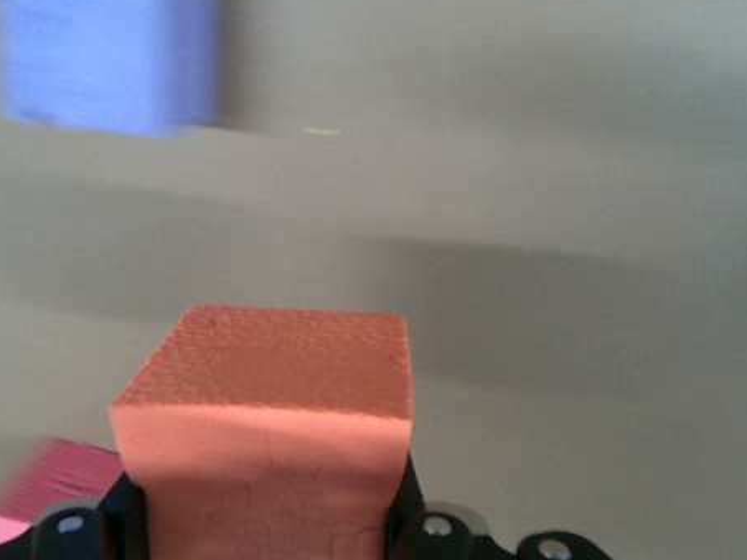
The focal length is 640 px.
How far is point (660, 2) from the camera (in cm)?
24.1
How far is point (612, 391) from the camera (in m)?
0.298
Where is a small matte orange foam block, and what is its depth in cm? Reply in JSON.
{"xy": [264, 424], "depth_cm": 12.1}
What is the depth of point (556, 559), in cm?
10.4
